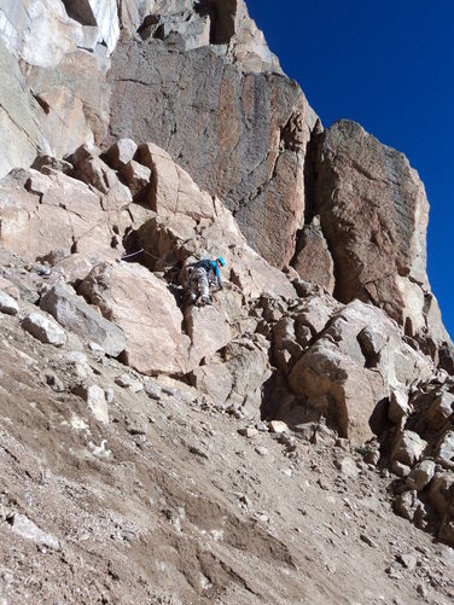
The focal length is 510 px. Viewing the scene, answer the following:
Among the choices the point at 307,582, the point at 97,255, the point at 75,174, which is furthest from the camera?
the point at 75,174

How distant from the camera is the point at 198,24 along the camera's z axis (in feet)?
95.6

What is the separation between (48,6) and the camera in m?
20.6

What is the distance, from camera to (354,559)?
707 cm

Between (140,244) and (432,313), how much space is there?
1304cm

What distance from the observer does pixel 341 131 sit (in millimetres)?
23341

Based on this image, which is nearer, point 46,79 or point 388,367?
point 388,367

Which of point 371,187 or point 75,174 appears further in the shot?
point 371,187

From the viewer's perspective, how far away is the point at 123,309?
1007 cm

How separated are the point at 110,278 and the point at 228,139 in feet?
46.3

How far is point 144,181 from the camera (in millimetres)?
16727

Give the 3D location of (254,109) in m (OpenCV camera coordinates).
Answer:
(1.23, -8.72, 23.24)

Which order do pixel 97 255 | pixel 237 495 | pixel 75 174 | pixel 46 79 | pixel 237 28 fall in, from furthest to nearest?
pixel 237 28
pixel 46 79
pixel 75 174
pixel 97 255
pixel 237 495

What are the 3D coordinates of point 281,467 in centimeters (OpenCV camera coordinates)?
(96, 290, 874)

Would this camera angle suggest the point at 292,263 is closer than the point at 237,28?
Yes

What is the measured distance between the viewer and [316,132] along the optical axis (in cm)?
2465

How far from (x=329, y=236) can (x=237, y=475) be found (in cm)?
1579

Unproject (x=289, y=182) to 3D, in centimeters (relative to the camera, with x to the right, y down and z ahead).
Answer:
(267, -511, 2187)

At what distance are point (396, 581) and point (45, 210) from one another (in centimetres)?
1119

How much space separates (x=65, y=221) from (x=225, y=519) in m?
9.85

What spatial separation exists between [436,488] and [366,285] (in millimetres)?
11795

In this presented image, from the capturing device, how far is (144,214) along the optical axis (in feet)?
52.1

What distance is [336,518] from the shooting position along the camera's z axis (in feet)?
26.3
